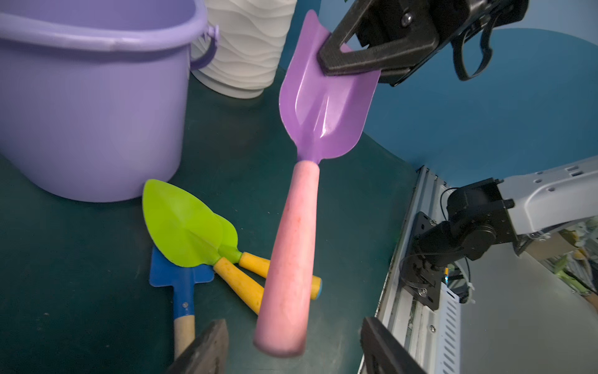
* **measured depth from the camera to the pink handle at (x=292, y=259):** 94 mm
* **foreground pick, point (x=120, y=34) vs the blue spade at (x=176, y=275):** point (x=120, y=34)
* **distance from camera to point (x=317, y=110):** 154 mm
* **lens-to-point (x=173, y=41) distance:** 146 mm
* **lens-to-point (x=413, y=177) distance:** 531 mm
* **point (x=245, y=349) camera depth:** 211 mm
